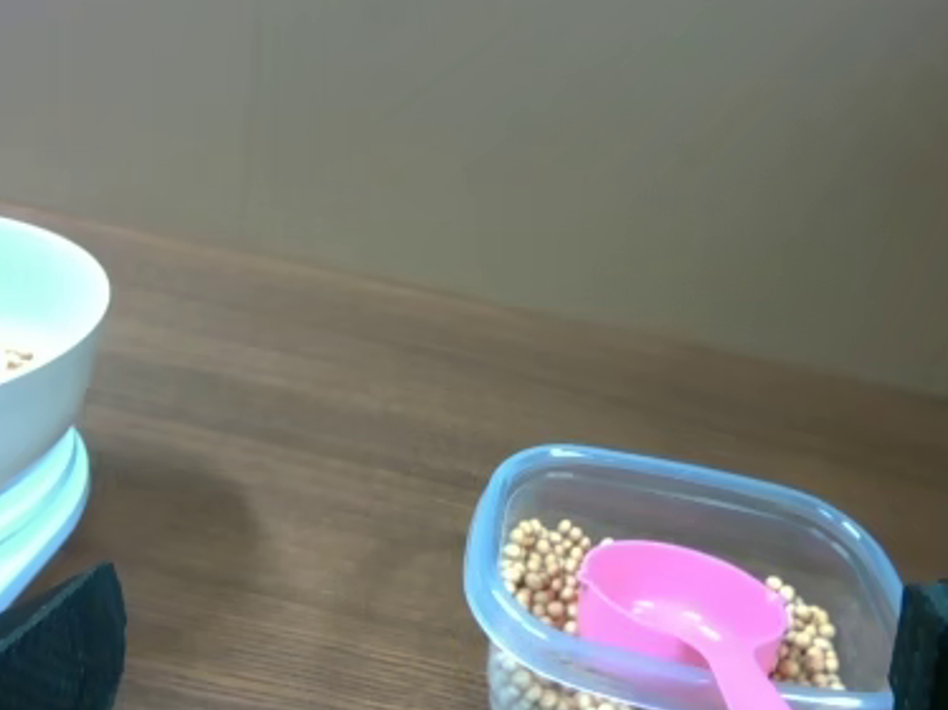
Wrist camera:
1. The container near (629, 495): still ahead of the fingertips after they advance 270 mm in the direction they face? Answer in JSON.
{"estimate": false}
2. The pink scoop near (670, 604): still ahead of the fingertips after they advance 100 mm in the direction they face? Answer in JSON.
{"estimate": true}
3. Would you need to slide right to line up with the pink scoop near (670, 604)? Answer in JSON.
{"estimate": true}
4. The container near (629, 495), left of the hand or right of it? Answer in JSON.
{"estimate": "right"}
